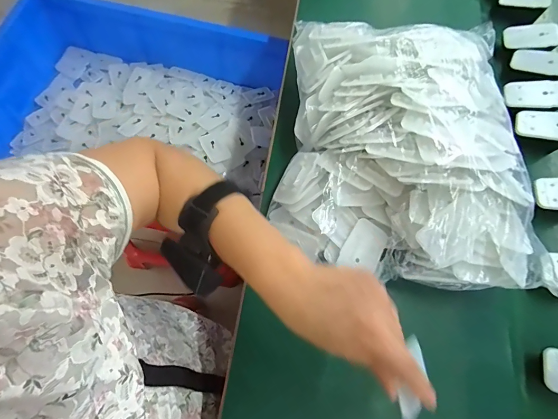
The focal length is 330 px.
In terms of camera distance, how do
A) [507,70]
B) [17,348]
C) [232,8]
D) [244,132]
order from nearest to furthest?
[17,348], [507,70], [244,132], [232,8]

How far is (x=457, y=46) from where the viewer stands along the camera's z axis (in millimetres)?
384

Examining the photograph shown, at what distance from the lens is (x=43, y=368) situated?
0.160 meters

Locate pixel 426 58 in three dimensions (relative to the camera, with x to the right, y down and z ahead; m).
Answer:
(0.161, -0.166, 0.372)

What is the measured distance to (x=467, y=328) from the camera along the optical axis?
40.2 cm

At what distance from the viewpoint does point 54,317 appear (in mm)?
163

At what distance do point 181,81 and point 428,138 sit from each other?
1.856 ft

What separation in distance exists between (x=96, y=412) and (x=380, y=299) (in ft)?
0.657

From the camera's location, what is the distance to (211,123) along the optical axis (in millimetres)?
655

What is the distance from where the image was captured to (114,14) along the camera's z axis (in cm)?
64.9

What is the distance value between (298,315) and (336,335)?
3.1 cm

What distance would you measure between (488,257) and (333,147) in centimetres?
19.7

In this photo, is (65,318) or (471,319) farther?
(471,319)

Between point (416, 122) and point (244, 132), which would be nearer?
point (416, 122)

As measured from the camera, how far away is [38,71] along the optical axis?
2.256 ft

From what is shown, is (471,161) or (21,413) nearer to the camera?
(21,413)

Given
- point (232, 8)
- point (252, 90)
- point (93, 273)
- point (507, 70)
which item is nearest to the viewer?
point (93, 273)

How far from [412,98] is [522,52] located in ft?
0.902

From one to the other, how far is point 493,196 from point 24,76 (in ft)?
2.831

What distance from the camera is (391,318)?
0.777 ft

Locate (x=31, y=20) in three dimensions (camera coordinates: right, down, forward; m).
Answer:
(-0.501, -0.381, 0.633)

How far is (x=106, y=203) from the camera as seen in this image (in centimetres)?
22.7

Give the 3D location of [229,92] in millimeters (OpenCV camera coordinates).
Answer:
(-114, -264, 734)
